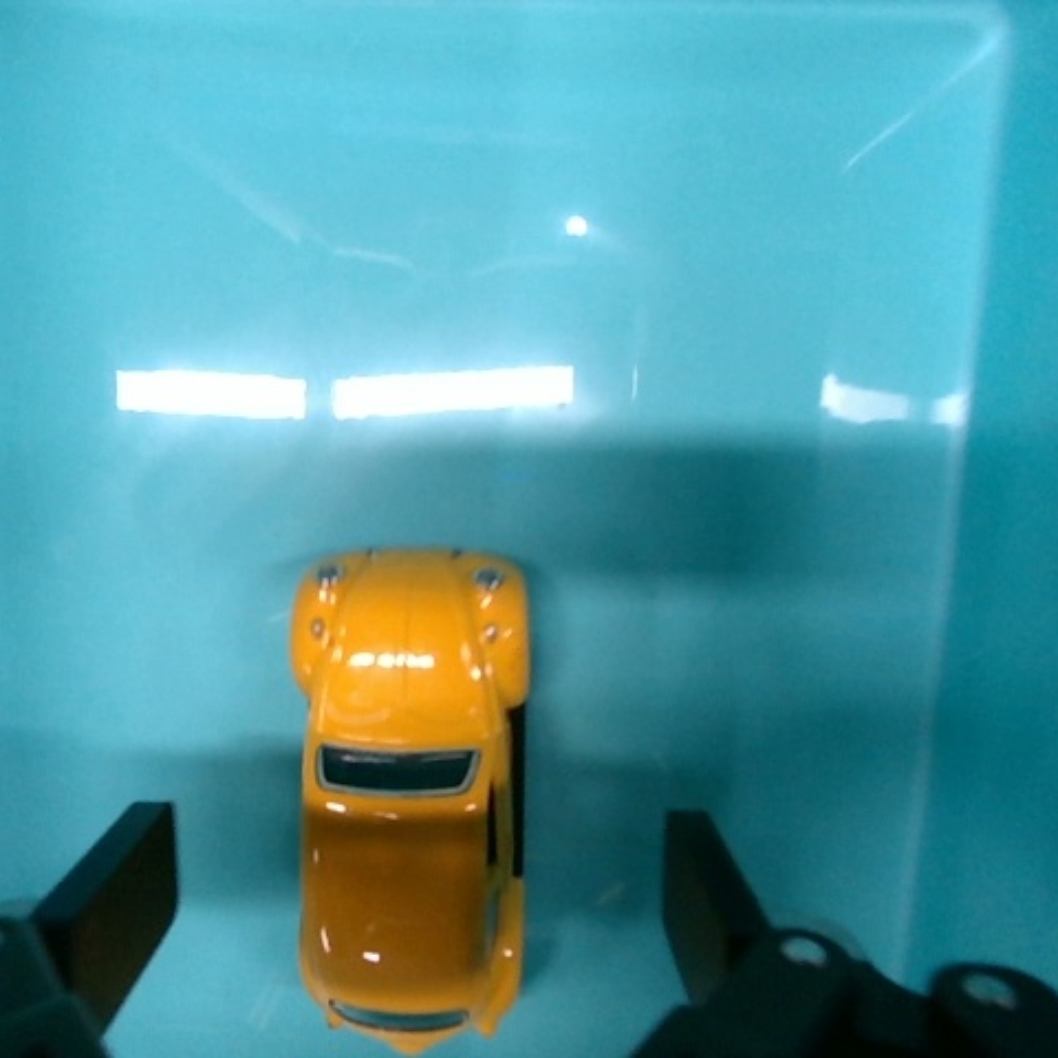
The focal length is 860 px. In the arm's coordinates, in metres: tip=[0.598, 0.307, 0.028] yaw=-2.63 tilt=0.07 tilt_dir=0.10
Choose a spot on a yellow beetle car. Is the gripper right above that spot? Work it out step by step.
Yellow beetle car: pixel (406, 794)
Spot straight below the gripper: (422, 861)
Gap right in the image ≈ -0.001 m
Gap up in the image ≈ 0.016 m
Image right, in the arm's axes = (cos(yaw), sin(yaw)) = (cos(-2.63), sin(-2.63)) = (-0.872, -0.490)
Image up, in the arm's axes = (-sin(yaw), cos(yaw)) = (0.490, -0.872)
Move = gap right × image right + gap up × image up = -0.001 × (-0.872, -0.490) + 0.016 × (0.490, -0.872) = (0.009, -0.013) m
New position = tip + move = (0.598, 0.307) + (0.009, -0.013) = (0.607, 0.294) m
Length of the move = √(0.009² + (-0.013)²) = 0.016 m
Lined up (within 0.02 m)? 0.016 < 0.02, so yes
